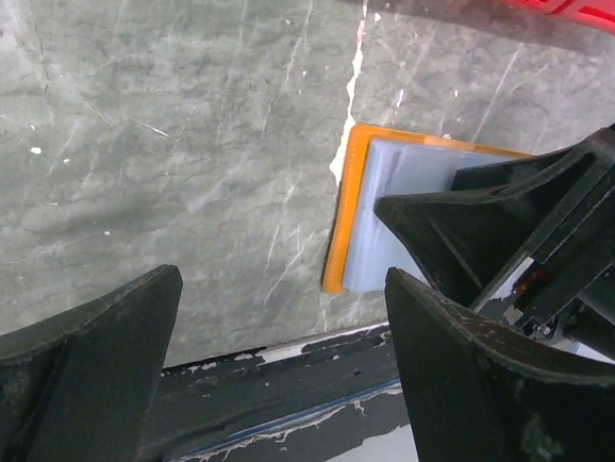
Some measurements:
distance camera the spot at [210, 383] 24.5 centimeters
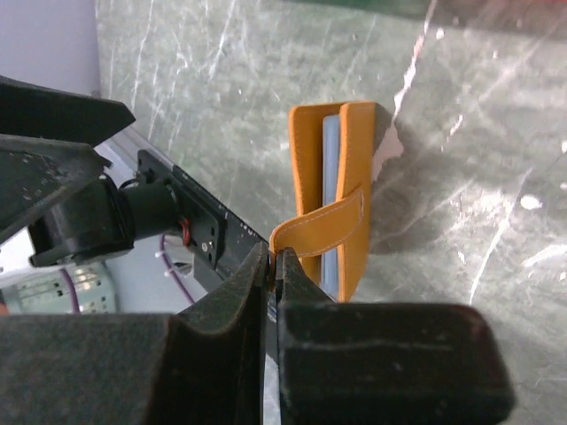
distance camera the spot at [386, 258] 23.4 centimeters
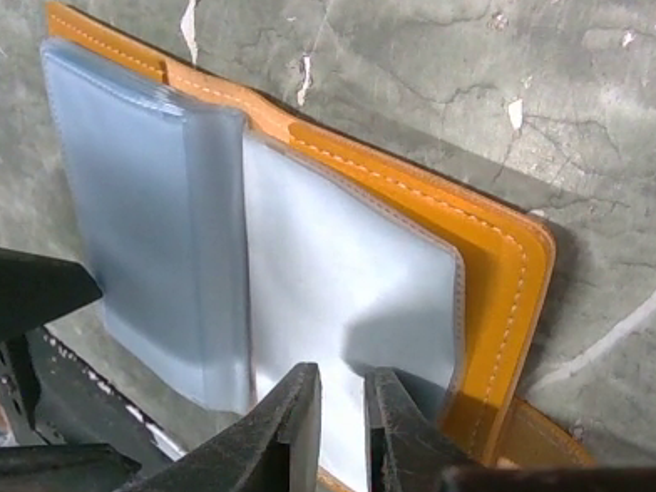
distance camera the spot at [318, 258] 14.6 centimeters
